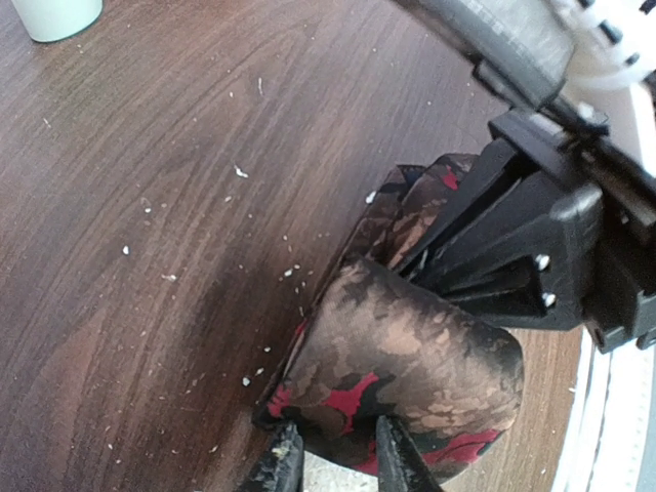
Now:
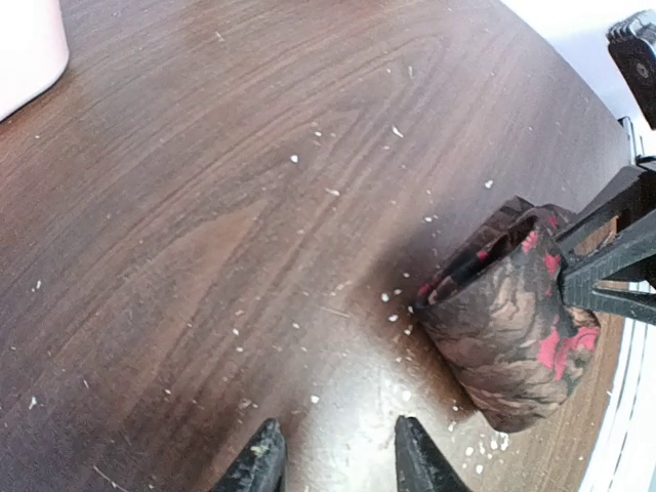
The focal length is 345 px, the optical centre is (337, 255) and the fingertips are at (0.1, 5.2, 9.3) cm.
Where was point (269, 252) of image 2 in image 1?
[118, 363]
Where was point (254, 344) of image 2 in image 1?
[128, 455]
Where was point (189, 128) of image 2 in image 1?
[28, 247]
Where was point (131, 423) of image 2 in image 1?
out of view
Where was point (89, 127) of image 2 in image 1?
out of view
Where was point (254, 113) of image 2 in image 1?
[83, 208]
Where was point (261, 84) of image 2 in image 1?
[87, 169]
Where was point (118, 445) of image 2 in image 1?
out of view
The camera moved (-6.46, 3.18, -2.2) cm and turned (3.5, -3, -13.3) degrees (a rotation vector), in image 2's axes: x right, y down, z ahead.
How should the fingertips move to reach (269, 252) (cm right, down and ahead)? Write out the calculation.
Same point in image 1: (118, 363)
Lens distortion: too large to triangulate
Depth by eye: about 14.3 cm
Right of the camera = (x - centre x) * depth / focal length = (269 - 337) * 14.3 / 345 = -2.8 cm
Down from the camera = (y - centre y) * depth / focal length = (252 - 255) * 14.3 / 345 = -0.1 cm
Offset = (right, down, depth) - fingertips = (-2.8, -0.1, 14.3) - (0.1, 5.2, 9.3) = (-2.9, -5.3, 5.0) cm
Would the fingertips close on that exact spot? no
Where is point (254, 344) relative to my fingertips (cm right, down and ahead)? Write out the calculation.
Same point in image 1: (128, 455)
Lens distortion: too large to triangulate
Depth by eye: about 12.9 cm
Right of the camera: about -3.2 cm
Down from the camera: about 3.5 cm
Offset = (right, down, depth) - fingertips = (-3.2, 3.5, 12.9) - (0.1, 5.2, 9.3) = (-3.3, -1.7, 3.6) cm
Would the fingertips close on that exact spot? no
